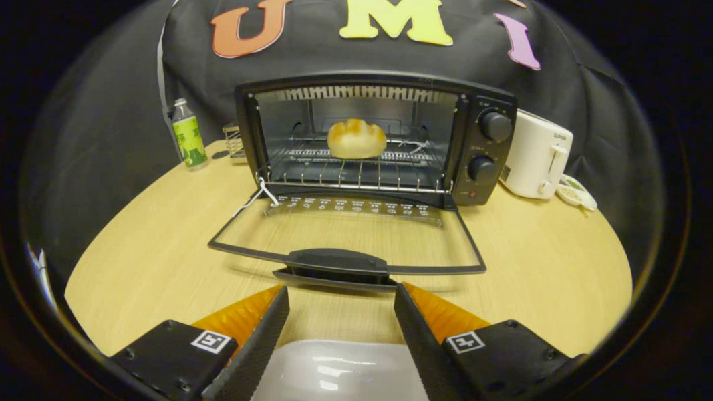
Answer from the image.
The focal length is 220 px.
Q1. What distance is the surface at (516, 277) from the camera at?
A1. 17.8cm

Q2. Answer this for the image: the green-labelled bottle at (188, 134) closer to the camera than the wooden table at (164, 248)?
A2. no

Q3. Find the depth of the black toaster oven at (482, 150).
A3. 21.3cm

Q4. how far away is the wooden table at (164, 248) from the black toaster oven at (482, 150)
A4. 43.8cm

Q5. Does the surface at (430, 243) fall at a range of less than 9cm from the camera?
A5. no

